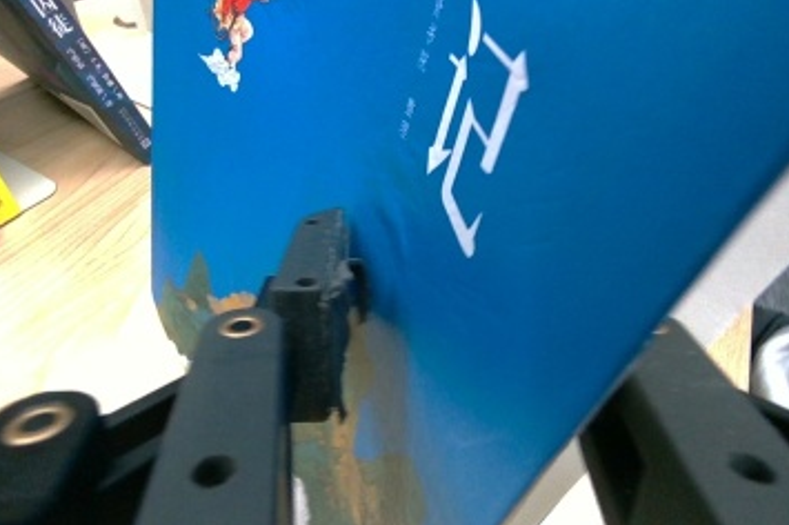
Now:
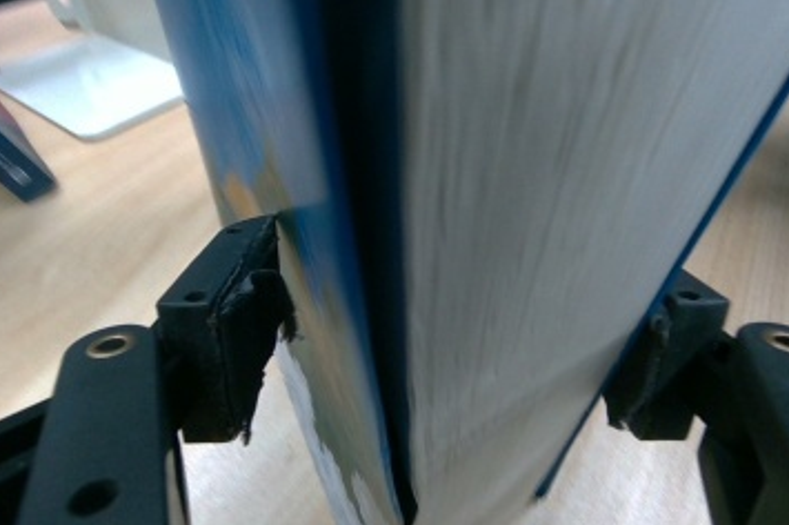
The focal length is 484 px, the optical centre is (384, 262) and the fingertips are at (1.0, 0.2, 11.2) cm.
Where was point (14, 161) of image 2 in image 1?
[145, 134]
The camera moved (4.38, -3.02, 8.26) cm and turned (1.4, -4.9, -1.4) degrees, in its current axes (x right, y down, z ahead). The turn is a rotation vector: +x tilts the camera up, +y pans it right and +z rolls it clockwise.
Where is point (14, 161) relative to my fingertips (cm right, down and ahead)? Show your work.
Same point in image 1: (145, 134)
Lens distortion: small
With the camera's turn undone = (145, 134) rotated by (-1.4, 4.9, 1.4) degrees = (199, 146)
Shift in x = 199 − 14 = 185 px
Pixels from centre = 199 − 384 = -185 px
Depth = (focal length × move right − pixels from centre × move ahead) / shift = (484 × 4.38 − (-185) × 8.26) / 185 = (2119.92 − (-1528.1)) / 185 = 3648.02 / 185 = 19.7 cm
Right of the camera ≈ -15.2 cm
Down from the camera ≈ -4.2 cm
From the fingertips = (right, down, depth) − fingertips = (-15.2, -4.2, 19.7) − (1.0, 0.2, 11.2) = (-16.2, -4.4, 8.5) cm
Between the fingers? no
